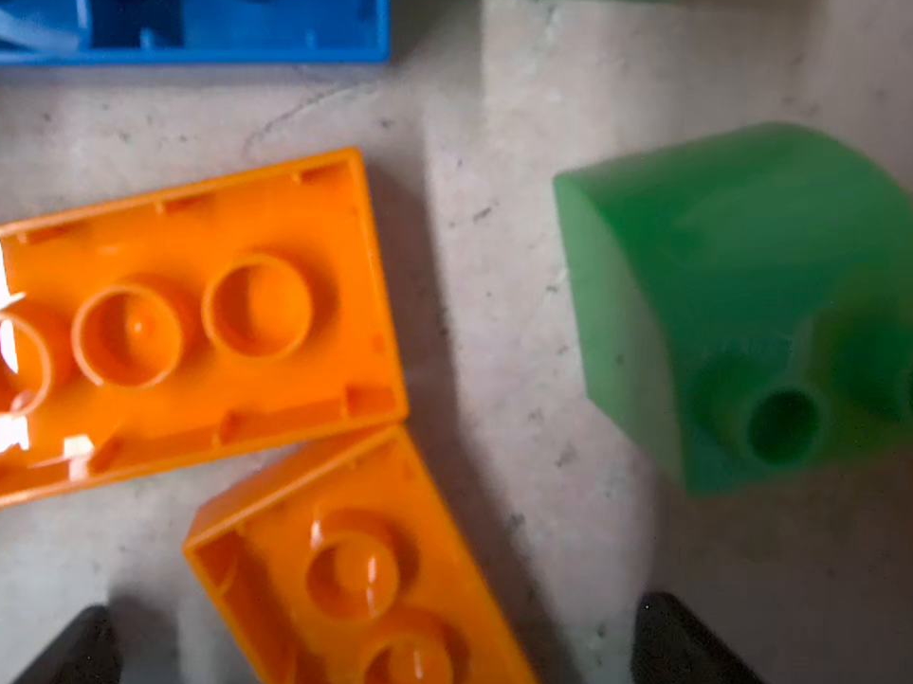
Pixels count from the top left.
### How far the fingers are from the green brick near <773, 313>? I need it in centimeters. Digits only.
6.9

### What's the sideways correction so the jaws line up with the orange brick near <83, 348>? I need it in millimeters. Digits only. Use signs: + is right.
-33

